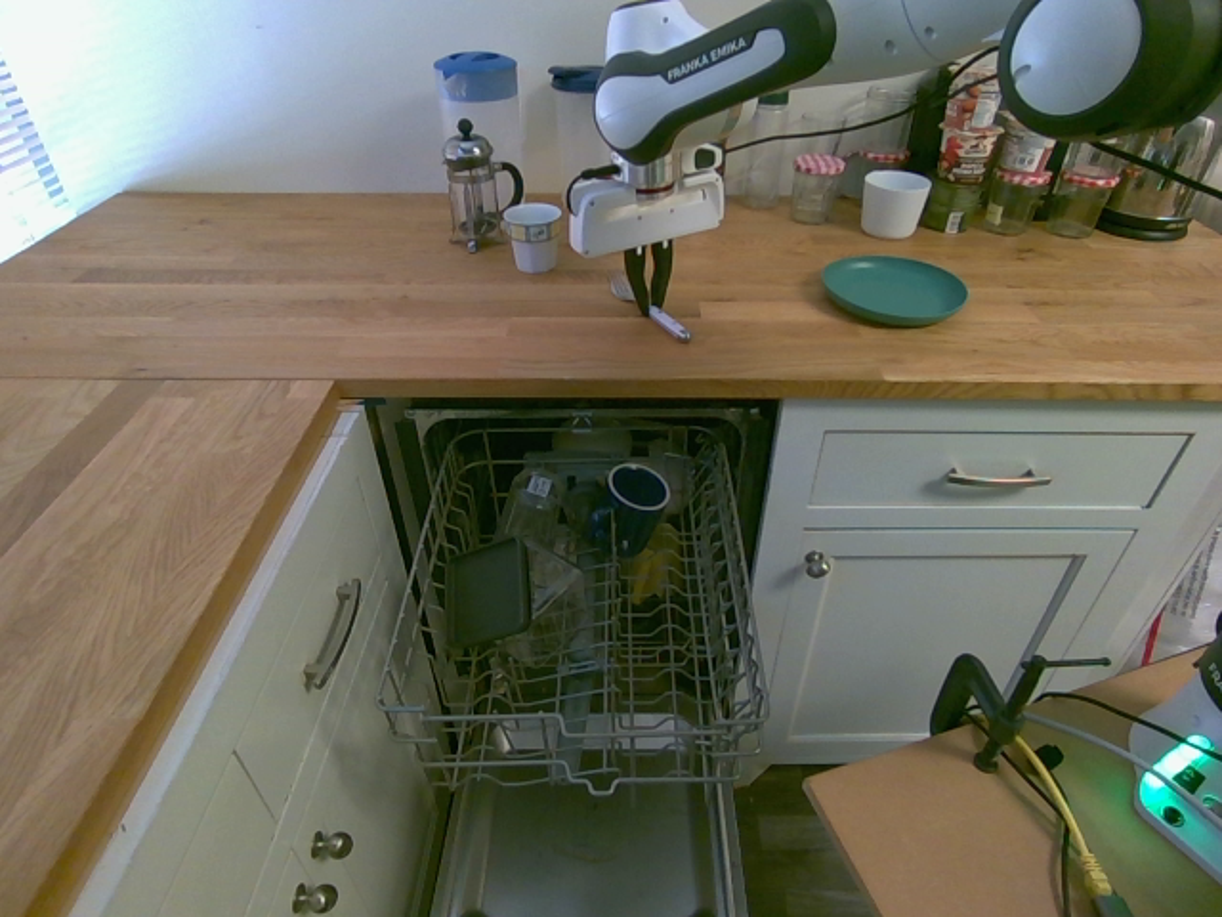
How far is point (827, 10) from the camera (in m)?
0.571
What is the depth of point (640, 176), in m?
0.852
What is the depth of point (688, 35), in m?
0.752
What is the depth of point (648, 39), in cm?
77.1
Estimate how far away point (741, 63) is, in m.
0.618
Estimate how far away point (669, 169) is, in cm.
85.2
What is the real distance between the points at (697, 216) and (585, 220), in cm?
15.3
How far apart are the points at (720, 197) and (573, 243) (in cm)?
19.2
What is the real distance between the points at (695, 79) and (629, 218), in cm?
25.1
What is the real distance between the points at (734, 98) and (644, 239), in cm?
28.7
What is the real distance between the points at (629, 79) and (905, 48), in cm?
23.9
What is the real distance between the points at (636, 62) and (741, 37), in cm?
11.3
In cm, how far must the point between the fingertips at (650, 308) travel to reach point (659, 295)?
2.3
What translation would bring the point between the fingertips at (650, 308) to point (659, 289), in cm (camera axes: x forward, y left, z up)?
-1.9, -1.1, 2.1
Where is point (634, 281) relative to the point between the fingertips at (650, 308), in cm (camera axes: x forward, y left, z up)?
-4.5, 2.1, 2.5
